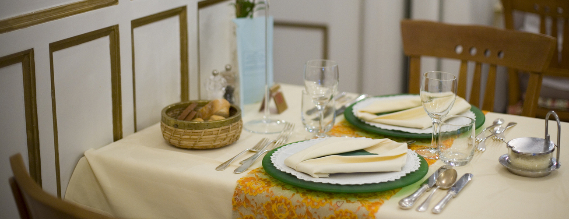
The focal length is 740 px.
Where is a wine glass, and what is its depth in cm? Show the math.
Position in the image: (436, 104)
Endpoints: (430, 158), (441, 72)
Size in the image = sqrt((441 - 430)**2 + (158 - 72)**2) = 87 px
Real size ~ 18.4 cm
Depth = focal length * real size / size in the image = 740 * 18.4 / 87 = 156.5 cm
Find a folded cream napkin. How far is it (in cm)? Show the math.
Position in the image: (341, 164)
Endpoints: (284, 160), (406, 152)
Size in the image = sqrt((406 - 284)**2 + (160 - 152)**2) = 122 px
Real size ~ 24.1 cm
Depth = focal length * real size / size in the image = 740 * 24.1 / 122 = 146.2 cm
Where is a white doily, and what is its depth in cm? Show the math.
Position in the image: (341, 177)
Endpoints: (271, 160), (416, 169)
Size in the image = sqrt((416 - 271)**2 + (169 - 160)**2) = 145 px
Real size ~ 28.2 cm
Depth = focal length * real size / size in the image = 740 * 28.2 / 145 = 143.9 cm
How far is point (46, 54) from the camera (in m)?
1.49
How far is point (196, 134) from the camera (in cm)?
160.1
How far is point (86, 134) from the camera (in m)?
1.64
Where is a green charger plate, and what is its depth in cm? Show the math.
Position in the image: (344, 188)
Endpoints: (265, 170), (421, 178)
Size in the image = sqrt((421 - 265)**2 + (178 - 170)**2) = 156 px
Real size ~ 29.7 cm
Depth = focal length * real size / size in the image = 740 * 29.7 / 156 = 140.9 cm
